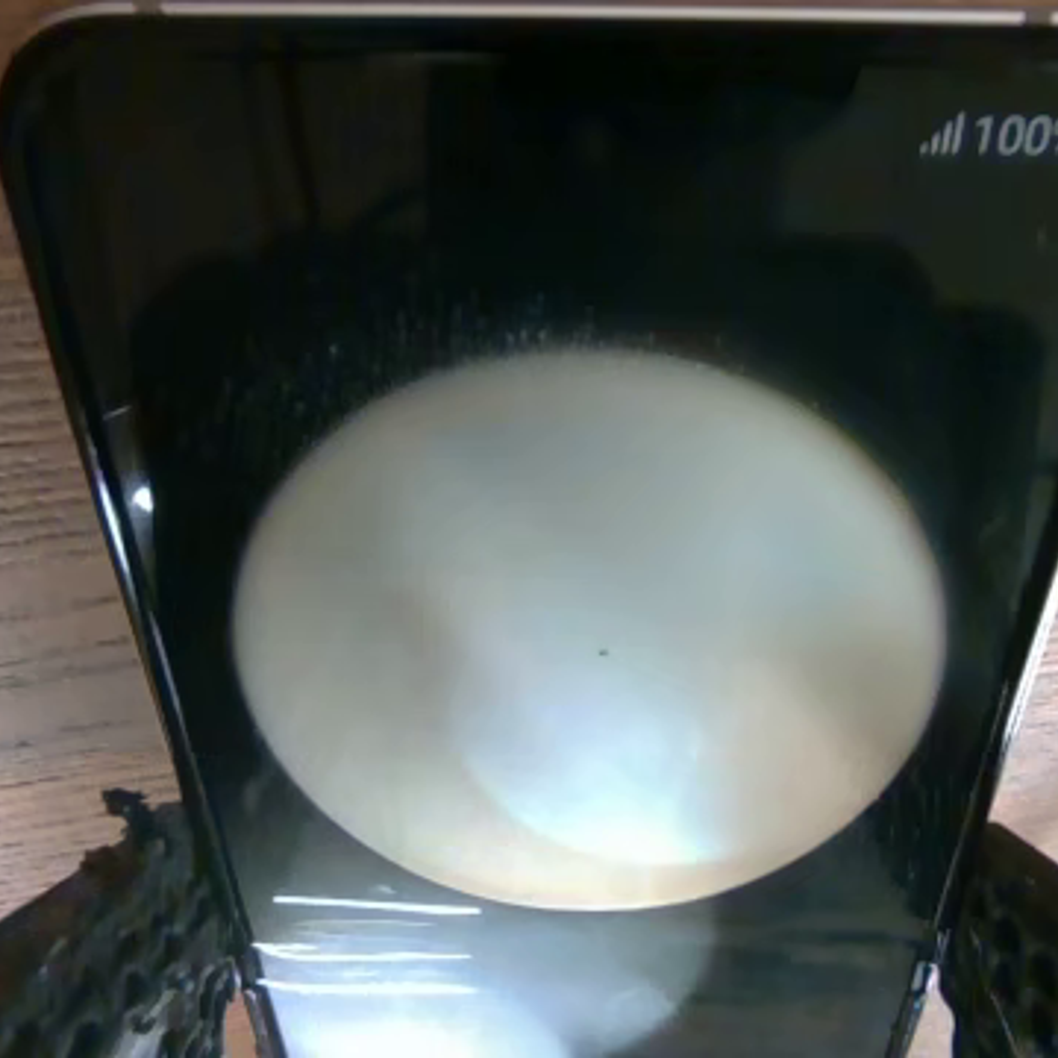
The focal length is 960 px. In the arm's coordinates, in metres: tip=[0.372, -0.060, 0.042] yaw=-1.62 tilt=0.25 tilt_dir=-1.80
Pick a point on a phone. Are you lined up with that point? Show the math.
Phone: at (371, 207)
Spot straight below the gripper: (594, 868)
Offset right in the picture ≈ -0.015 m
Offset up in the picture ≈ 0.064 m
Picture right, in the arm's axes = (cos(yaw), sin(yaw)) = (cos(-1.62), sin(-1.62)) = (-0.049, -0.999)
Picture up, in the arm's axes = (-sin(yaw), cos(yaw)) = (0.999, -0.049)
Move = offset right · picture right + offset up · picture up = -0.015 · (-0.049, -0.999) + 0.064 · (0.999, -0.049) = (0.065, 0.012) m
Target = tip + move = (0.372, -0.060) + (0.065, 0.012) = (0.437, -0.048) m
Length of the move = √(0.065² + 0.012²) = 0.066 m
Lined up (within 0.02 m)? 0.066 ≥ 0.02, so no
